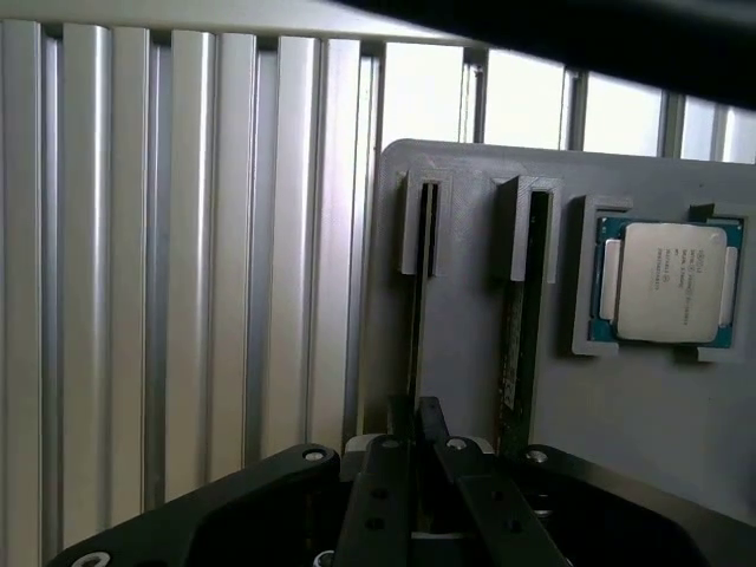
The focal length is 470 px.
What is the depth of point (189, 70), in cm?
17.7
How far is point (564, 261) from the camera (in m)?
0.172
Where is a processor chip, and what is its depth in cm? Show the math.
Pixel: (673, 262)
Opposite edges: (666, 341), (676, 223)
Size in the image = √((676 − 666)² + (341 − 223)²) = 118 px
True size ≈ 4.2 cm
Distance = focal length × true size ÷ size in the image = 470 × 4.2 ÷ 118 = 16.7 cm
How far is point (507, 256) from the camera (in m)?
0.156
